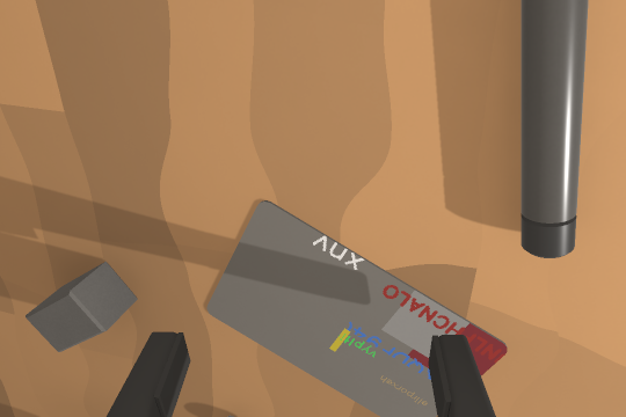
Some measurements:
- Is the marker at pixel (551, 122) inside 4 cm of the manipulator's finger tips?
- no
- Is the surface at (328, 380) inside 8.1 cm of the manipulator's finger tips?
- yes
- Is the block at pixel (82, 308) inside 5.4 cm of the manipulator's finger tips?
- no
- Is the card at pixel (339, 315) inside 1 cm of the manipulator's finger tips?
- no
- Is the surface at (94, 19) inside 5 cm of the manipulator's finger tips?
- no
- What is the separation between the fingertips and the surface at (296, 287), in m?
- 0.027 m
